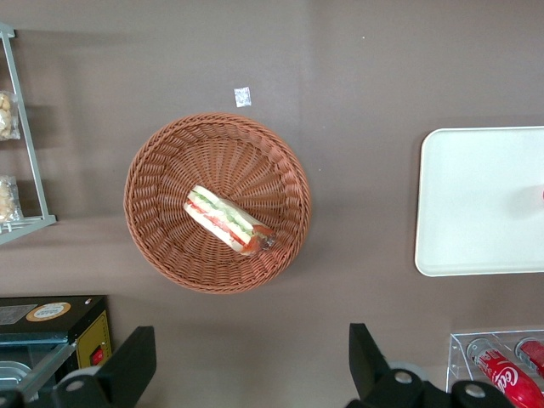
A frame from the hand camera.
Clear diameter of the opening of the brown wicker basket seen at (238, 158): 27.3cm
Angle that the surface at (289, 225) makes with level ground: 54°
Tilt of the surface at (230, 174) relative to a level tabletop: 1°
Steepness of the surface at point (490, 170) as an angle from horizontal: 1°
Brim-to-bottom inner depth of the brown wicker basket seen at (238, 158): 4.6cm
